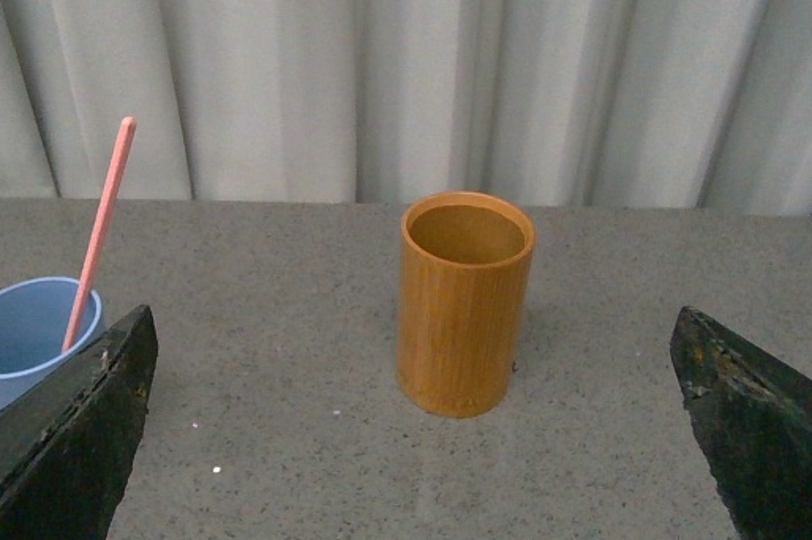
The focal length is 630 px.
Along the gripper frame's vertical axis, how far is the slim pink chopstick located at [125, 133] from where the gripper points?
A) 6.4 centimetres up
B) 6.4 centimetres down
B) 6.4 centimetres down
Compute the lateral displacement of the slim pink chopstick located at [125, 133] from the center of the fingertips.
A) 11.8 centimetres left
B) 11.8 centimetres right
A) 11.8 centimetres left
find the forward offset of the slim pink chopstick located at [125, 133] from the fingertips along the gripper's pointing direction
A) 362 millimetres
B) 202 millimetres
B) 202 millimetres
